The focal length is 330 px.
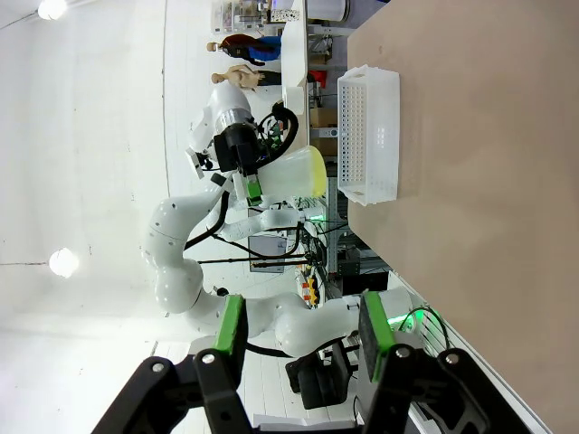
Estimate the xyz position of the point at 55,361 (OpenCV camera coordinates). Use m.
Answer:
(-2.358, 1.388, 2.480)

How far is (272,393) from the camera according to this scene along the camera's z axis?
2.628 metres

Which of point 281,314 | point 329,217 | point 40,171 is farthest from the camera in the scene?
point 40,171

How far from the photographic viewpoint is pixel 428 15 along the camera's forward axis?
1.477ft

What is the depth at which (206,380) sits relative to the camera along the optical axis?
3.93 inches

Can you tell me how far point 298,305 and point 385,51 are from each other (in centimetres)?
67.7

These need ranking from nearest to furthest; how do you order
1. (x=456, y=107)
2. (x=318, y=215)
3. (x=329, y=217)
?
(x=456, y=107) → (x=329, y=217) → (x=318, y=215)

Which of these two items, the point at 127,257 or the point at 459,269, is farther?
the point at 127,257

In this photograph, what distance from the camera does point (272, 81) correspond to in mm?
4475

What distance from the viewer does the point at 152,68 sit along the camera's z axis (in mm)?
3793

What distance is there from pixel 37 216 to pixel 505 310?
5.049m

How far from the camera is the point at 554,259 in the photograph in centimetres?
27.0

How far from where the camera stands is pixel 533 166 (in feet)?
0.967

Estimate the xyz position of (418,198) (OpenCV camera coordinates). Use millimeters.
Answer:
(235, -45, 578)

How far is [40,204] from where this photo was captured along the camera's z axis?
3.632 m

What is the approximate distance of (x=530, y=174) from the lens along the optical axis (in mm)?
301

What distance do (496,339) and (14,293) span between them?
528.3 cm

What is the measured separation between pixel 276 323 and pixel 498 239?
0.611 m

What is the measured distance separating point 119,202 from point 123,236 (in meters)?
0.471

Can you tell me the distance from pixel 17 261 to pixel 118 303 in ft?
6.117

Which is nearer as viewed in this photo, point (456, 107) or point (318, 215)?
point (456, 107)

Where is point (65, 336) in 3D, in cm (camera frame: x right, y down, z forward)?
(-248.0, 125.6, 286.3)

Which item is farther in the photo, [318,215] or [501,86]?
[318,215]
